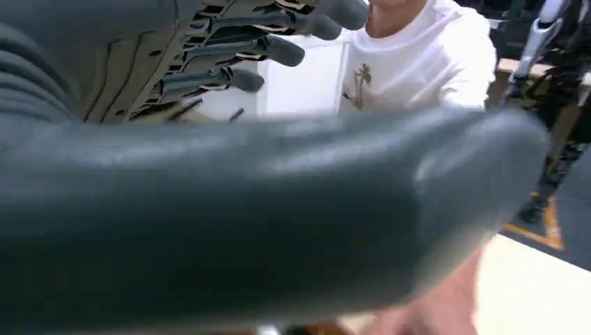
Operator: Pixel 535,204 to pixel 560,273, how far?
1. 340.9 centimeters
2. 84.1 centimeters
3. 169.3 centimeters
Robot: 3. 169.3 centimeters
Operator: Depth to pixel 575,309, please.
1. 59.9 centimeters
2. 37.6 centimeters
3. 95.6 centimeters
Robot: 2. 37.6 centimeters
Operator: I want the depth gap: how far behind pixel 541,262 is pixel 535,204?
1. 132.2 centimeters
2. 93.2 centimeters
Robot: 1. 132.2 centimeters
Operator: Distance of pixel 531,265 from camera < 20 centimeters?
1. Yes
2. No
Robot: 2. No
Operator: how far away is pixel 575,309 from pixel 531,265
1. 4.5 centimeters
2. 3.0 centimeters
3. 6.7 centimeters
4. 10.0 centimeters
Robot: 3. 6.7 centimeters
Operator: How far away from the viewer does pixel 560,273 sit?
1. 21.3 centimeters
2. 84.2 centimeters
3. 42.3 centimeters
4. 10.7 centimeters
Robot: 3. 42.3 centimeters
